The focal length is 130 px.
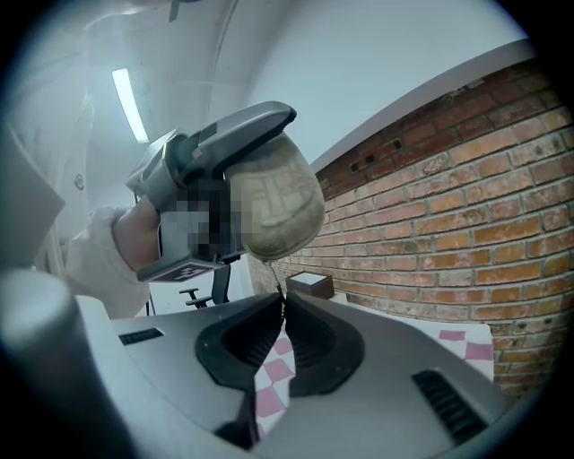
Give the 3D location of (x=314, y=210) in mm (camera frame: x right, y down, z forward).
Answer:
(22, -15, 110)

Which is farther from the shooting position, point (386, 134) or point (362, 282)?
point (362, 282)

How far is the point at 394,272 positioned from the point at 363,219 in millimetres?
237

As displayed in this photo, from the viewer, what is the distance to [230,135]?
95 mm

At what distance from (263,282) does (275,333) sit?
183.9 centimetres

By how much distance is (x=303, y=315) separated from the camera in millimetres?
65

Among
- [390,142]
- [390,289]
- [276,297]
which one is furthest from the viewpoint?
[390,289]

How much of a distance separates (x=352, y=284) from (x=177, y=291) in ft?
10.88

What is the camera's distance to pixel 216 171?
4.40 inches

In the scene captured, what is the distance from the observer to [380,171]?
1.388 ft

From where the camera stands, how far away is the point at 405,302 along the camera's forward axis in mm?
366

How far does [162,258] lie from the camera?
0.09 m

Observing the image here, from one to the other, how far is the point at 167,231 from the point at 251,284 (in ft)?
8.35

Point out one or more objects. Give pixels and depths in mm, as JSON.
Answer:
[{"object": "case", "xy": [278, 211], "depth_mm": 105}]

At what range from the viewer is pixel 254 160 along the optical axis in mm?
112

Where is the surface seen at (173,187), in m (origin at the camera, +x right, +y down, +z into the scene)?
(-0.097, -0.035, 0.094)

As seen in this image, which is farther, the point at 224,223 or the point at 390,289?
the point at 390,289

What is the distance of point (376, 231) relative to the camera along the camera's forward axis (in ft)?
1.54
